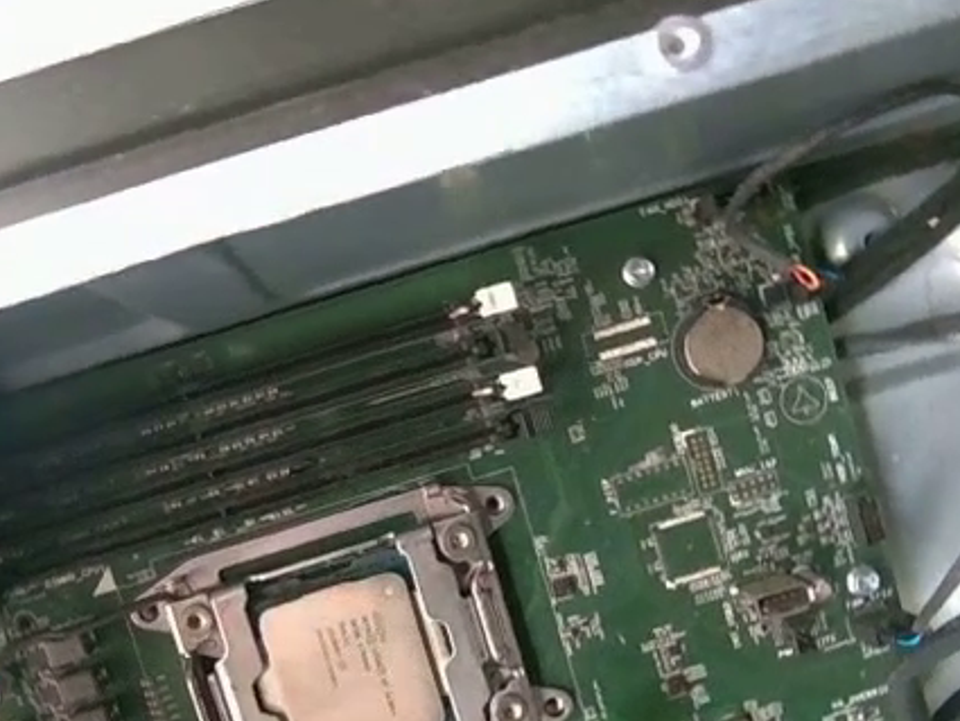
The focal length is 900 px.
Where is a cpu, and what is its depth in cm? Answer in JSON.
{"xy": [358, 665], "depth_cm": 23.1}
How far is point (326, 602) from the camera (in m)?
0.230
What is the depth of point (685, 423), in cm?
23.7
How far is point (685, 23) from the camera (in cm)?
8.1
